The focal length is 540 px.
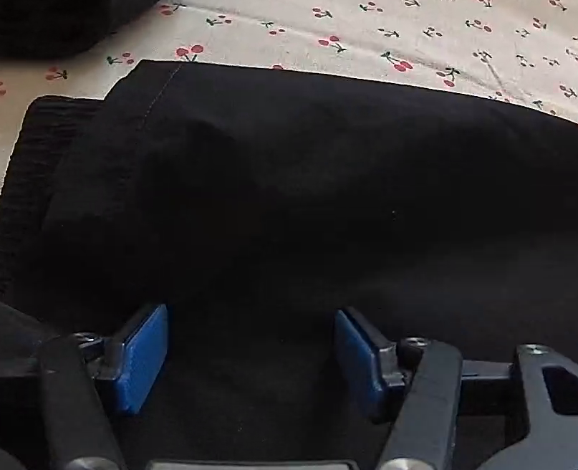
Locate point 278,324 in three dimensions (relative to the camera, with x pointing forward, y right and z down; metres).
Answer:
(0.151, -0.003, 0.025)

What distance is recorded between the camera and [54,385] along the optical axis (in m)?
0.079

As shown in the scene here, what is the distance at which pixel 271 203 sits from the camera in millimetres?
154

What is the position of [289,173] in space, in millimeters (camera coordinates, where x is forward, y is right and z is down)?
(157, 0, -18)

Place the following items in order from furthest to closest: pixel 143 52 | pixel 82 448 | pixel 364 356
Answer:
pixel 143 52 > pixel 364 356 > pixel 82 448

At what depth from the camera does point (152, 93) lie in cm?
16.7

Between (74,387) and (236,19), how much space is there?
233 millimetres

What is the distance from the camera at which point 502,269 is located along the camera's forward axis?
0.169 m

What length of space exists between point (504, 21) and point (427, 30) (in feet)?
0.229

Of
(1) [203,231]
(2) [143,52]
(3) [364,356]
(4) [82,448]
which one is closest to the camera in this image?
(4) [82,448]

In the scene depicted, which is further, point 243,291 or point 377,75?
point 377,75

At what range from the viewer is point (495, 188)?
0.173m

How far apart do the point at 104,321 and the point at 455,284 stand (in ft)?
0.350

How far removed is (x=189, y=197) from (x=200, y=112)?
0.029 m

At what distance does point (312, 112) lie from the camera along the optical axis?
0.546 ft

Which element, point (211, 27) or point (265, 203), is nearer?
point (265, 203)

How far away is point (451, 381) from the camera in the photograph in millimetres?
89

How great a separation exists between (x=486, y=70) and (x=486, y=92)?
22 mm

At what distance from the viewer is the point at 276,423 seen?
0.135 metres

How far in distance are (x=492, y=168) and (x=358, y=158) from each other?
49 millimetres

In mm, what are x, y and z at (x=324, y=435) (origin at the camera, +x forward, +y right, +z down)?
(134, 10, 53)

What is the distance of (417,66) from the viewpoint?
263 mm

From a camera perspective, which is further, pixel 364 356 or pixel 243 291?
pixel 243 291
